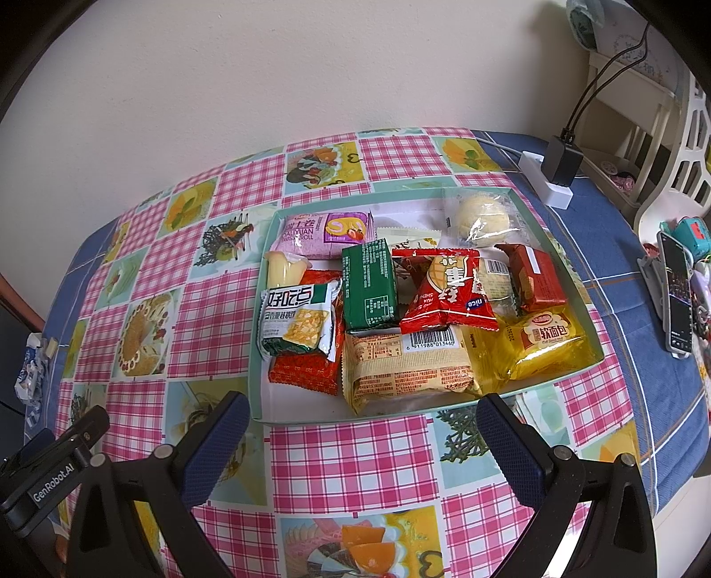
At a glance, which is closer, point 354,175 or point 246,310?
point 246,310

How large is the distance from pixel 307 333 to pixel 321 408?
6.1 centimetres

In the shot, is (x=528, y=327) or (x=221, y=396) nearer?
(x=528, y=327)

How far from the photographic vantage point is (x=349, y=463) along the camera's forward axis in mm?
179

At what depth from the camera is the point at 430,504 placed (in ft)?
0.509

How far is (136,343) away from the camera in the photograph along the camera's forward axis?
255 mm

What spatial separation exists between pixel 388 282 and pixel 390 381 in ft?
0.237

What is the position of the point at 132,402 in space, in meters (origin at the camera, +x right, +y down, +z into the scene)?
(-0.255, 0.100, 0.214)

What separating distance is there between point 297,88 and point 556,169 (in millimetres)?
419

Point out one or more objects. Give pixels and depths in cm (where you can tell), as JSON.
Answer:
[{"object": "clear-wrapped bun", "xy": [482, 215]}, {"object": "red pack", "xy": [444, 294], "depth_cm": 17.4}, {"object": "black adapter", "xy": [556, 173], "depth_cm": 26.4}, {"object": "shallow pale-green tray", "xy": [262, 413], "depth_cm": 19.3}, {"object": "phone", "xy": [677, 298]}, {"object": "yellow bread pack", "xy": [546, 342], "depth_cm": 16.0}]

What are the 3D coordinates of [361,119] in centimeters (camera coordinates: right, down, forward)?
(0.3, -34.3, 39.9)

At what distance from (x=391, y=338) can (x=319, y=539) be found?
0.161 meters

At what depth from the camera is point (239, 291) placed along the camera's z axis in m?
0.272

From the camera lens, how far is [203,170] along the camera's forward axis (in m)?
0.425

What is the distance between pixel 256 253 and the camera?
0.973 ft

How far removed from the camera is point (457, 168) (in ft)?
1.151

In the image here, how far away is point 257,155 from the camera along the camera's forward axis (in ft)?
1.350
